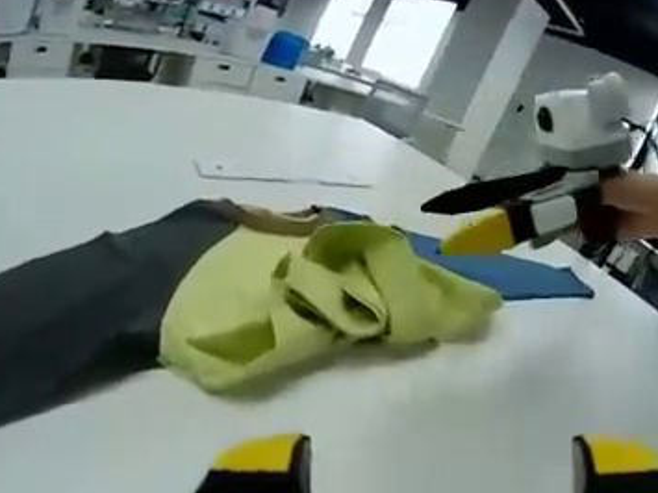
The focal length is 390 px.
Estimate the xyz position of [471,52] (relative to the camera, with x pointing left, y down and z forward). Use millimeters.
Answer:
(-1580, -2406, 4136)

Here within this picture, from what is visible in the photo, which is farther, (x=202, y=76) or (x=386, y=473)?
(x=202, y=76)

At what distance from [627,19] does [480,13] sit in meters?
1.814

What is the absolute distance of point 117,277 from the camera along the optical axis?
0.258m

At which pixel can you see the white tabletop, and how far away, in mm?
(440, 399), 250 mm

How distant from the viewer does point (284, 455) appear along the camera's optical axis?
99 mm

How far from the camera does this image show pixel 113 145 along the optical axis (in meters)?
0.472

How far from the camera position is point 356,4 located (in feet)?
20.860

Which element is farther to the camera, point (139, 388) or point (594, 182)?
point (594, 182)

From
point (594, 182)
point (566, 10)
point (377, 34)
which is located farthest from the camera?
point (377, 34)

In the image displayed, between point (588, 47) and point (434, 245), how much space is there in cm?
562.9

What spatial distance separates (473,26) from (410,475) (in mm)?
5132

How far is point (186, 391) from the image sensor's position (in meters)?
0.201

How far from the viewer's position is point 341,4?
6543mm

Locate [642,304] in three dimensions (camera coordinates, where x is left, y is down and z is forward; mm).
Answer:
(-622, 112, 597)

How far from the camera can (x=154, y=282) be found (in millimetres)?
266

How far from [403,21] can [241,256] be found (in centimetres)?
667.2

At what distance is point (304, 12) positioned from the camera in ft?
22.117
